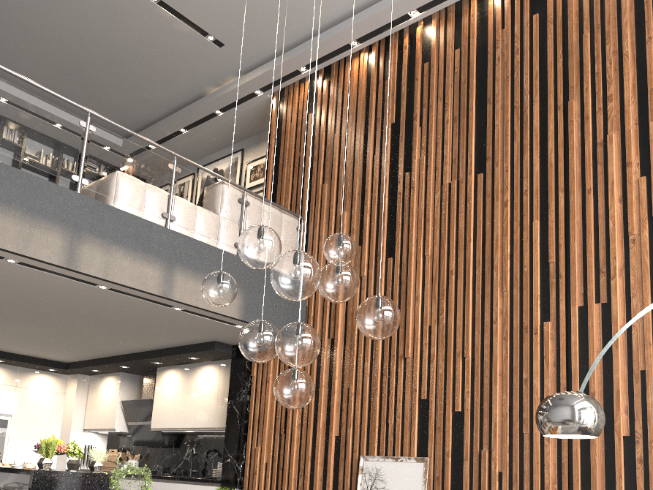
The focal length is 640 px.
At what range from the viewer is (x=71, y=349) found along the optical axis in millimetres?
7941

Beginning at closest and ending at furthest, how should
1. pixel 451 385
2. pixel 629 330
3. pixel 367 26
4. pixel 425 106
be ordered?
pixel 629 330 < pixel 451 385 < pixel 425 106 < pixel 367 26

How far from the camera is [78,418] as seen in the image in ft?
29.8

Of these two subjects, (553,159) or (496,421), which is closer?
(496,421)

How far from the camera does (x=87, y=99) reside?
8.91m

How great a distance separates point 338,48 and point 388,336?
4736 mm

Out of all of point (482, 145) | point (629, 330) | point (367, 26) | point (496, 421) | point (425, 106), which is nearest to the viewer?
point (629, 330)

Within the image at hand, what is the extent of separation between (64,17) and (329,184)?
3.39 m

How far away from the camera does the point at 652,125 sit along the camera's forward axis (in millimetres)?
4921

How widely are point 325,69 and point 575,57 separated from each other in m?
2.96

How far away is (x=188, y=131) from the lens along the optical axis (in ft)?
29.8

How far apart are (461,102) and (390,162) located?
861 millimetres

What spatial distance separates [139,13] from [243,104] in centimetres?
160

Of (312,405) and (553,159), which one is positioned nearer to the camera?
(553,159)

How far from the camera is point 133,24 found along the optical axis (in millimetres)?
7489

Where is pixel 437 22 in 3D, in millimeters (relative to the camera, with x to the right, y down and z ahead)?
(1084, -2131, 6741)

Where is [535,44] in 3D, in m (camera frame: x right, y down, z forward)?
(1.79, -1.68, 5.88)

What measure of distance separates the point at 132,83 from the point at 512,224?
17.5 feet

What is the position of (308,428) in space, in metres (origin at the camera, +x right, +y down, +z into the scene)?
(-0.18, 1.81, 6.17)

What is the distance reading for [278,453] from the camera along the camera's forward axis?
20.8ft

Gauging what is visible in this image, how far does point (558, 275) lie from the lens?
5.04 m

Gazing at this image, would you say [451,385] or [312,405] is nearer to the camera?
[451,385]

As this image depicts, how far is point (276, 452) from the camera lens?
20.9 ft
